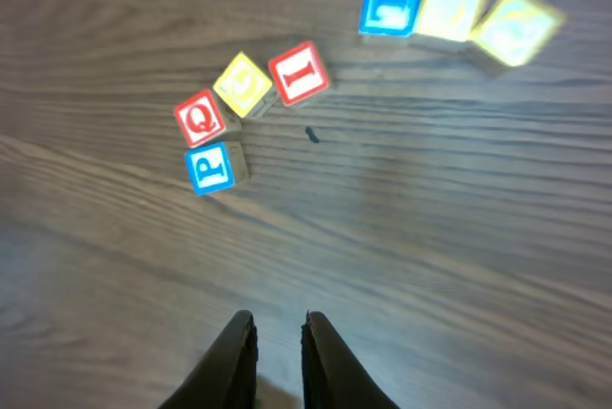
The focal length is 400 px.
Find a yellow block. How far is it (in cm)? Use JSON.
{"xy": [522, 22], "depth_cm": 19.9}
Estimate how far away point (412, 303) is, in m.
0.26
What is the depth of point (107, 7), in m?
0.30
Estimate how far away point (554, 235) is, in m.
0.23
